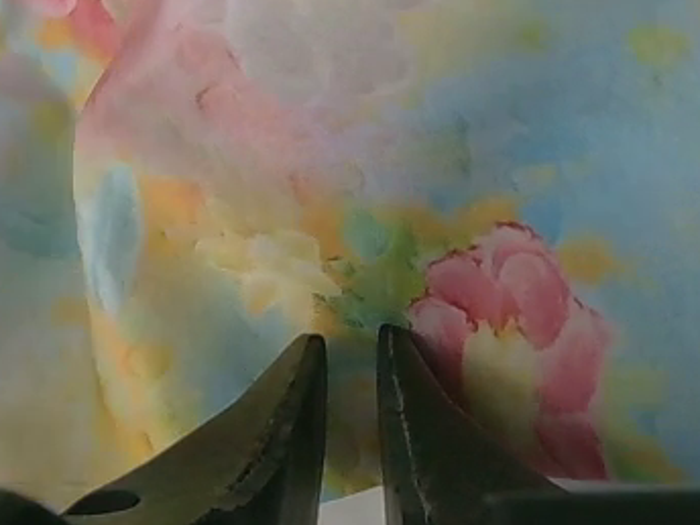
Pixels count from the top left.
Camera distance of the point at [202, 460]? A rough figure will do. Say it as you would aloud.

nine centimetres

What's the distance to the floral fabric located at [540, 19] from the camera position? A rough figure will do. Say it as you would aloud.

ten centimetres

which one is more distant the point at [479, 298] or the point at [35, 106]

the point at [35, 106]

I need the actual distance from the point at [202, 460] to the floral fabric located at [540, 19], not the on-screen one. A rough figure will do. Say it as you would aloud.

seven centimetres

What is the depth value of the point at [60, 137]? A rough figure will do. Say it as you would aloud.

sixteen centimetres

distance from camera to the point at [544, 271]? A rough figure will do. Say it as you would aloud.

eleven centimetres

